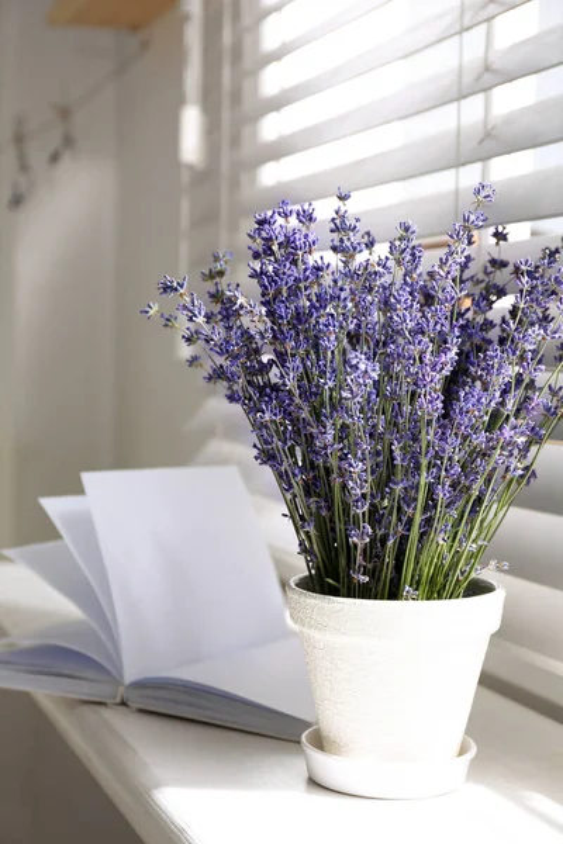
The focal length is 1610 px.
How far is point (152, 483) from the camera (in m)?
1.251
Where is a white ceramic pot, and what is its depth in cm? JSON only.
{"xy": [394, 668], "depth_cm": 94.1}
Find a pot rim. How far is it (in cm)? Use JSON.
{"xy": [386, 602], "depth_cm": 93.1}
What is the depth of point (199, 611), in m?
1.233
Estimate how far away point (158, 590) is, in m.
1.200
